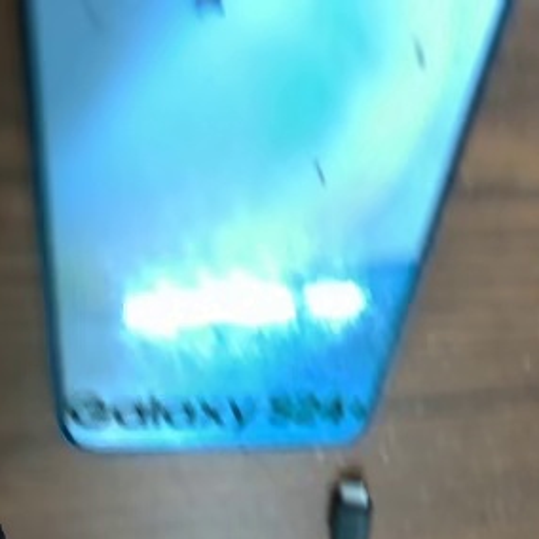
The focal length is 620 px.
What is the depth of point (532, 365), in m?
0.17
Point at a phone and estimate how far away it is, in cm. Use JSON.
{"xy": [251, 122], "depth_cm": 10.2}
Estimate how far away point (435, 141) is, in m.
0.11
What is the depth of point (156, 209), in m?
0.11
